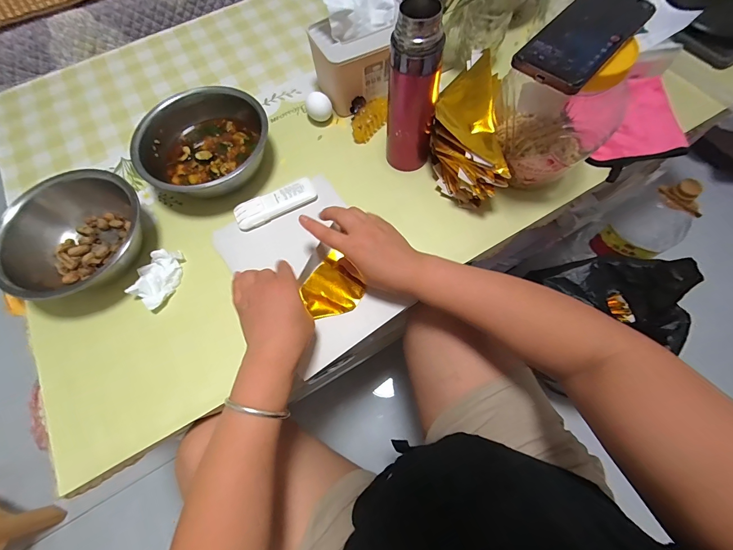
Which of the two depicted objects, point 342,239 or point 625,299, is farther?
point 625,299

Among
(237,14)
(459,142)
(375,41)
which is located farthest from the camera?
(237,14)

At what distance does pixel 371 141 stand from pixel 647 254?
2.402 feet

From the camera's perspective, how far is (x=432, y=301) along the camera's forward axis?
1.252ft

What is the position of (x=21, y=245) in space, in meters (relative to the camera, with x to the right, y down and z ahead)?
(-0.471, -0.040, 0.451)

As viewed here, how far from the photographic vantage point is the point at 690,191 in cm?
69.1

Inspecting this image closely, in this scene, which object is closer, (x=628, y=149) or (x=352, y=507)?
(x=352, y=507)

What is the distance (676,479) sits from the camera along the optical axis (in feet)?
0.696

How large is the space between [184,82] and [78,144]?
22.2 centimetres

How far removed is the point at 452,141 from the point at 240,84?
1.436 ft

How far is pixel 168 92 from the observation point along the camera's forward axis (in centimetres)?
63.4

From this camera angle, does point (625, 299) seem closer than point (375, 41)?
No

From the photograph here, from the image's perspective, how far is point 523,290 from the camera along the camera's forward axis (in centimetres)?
35.7

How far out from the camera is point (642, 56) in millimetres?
543

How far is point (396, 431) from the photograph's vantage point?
0.874m

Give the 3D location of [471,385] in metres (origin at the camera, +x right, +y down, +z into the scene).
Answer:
(0.135, 0.141, 0.424)

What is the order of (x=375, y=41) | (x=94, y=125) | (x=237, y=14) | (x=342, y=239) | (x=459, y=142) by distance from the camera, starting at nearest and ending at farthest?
1. (x=342, y=239)
2. (x=459, y=142)
3. (x=375, y=41)
4. (x=94, y=125)
5. (x=237, y=14)

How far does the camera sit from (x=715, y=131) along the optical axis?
0.973 metres

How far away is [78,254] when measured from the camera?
0.495m

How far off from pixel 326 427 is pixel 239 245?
623mm

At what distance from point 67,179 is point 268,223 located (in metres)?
0.263

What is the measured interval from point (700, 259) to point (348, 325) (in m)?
1.626

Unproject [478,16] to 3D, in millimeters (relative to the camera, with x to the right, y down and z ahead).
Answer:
(192, -441, 564)
